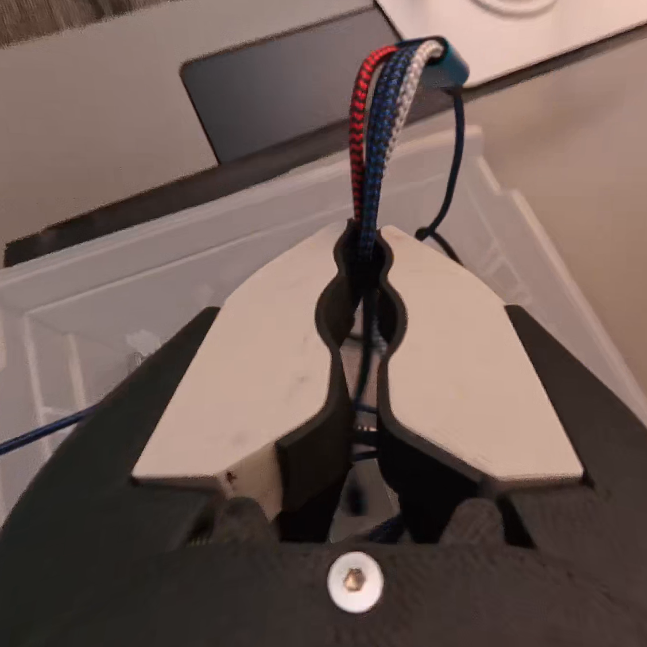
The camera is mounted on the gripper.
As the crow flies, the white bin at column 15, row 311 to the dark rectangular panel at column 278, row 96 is 8.6 inches.
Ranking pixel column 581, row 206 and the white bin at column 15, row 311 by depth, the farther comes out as pixel column 581, row 206.
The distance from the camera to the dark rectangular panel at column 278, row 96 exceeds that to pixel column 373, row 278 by 7.6 inches.
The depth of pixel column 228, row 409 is 3.1 inches.
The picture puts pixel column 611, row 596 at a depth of 2.0 inches.
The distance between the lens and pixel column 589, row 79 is 12.4 inches.
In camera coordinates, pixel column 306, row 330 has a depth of 3.5 inches.
